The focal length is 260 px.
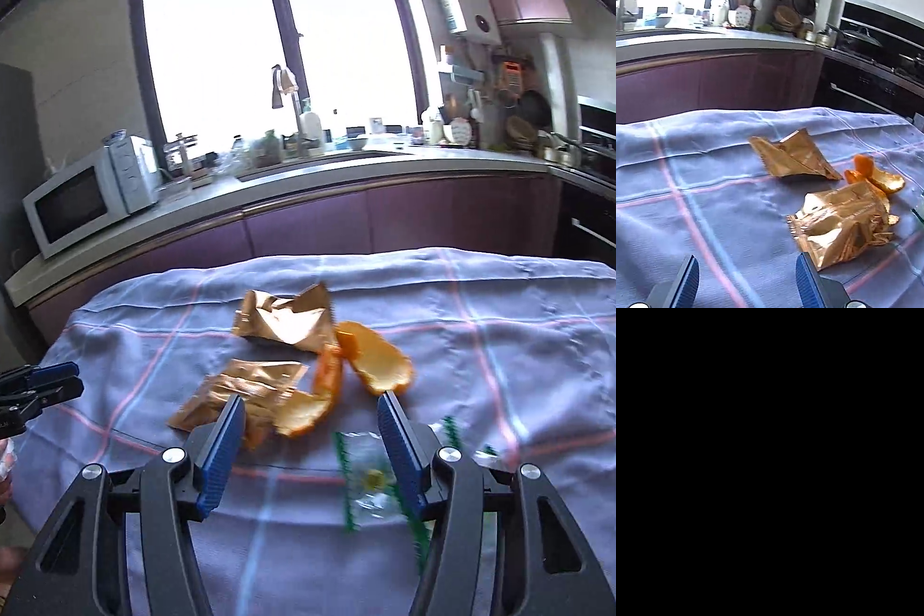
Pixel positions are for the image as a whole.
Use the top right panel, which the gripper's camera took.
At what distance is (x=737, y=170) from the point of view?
0.900 ft

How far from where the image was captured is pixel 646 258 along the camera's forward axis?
0.150 m

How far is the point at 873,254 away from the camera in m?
0.210

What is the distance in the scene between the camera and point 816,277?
92 mm

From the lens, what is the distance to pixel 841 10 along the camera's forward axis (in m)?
1.765

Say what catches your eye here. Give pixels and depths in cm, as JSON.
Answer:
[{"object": "oven", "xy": [877, 78], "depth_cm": 145.6}]

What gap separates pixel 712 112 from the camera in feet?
1.195

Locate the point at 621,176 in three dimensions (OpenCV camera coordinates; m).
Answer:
(-0.144, 0.018, 0.222)

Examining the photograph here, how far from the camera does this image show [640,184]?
0.220m

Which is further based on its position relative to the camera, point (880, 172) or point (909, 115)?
point (909, 115)

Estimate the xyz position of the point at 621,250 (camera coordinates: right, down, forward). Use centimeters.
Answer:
(-10.4, 6.5, 15.0)

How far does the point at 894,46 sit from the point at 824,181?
70.77 inches

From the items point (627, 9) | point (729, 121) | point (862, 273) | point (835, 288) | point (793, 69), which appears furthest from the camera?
point (793, 69)

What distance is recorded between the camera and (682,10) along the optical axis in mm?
1166

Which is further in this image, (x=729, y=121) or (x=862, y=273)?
(x=729, y=121)

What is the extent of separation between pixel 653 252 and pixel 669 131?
17.3 cm

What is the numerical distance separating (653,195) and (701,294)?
0.108 metres

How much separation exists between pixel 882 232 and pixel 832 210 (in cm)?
5.5
